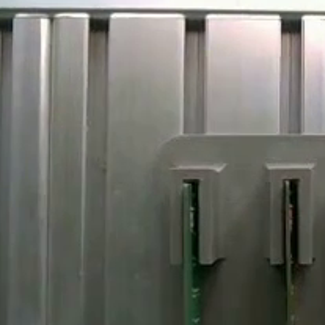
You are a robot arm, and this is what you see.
**Give the depth of the spot at column 76, row 308 relative to the camera. Answer in cm.**
26.2

**distance camera the spot at column 30, row 223
Answer in cm.**
26.8

**What depth does the camera see the spot at column 303, row 137 at, in cm?**
24.4

**How far does the camera sit from the spot at column 116, row 5, in cm?**
26.8

